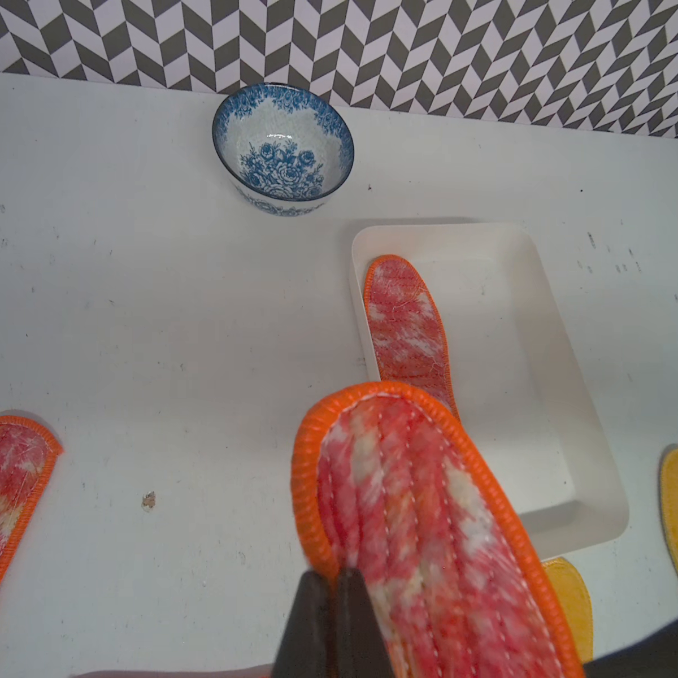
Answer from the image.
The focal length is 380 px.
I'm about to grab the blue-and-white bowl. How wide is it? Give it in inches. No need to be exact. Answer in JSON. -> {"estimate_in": 5}
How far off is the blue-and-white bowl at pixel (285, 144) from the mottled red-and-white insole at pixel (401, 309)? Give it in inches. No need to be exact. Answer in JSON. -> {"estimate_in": 8}
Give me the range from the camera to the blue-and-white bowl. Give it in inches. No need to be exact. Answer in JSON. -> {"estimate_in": 15}
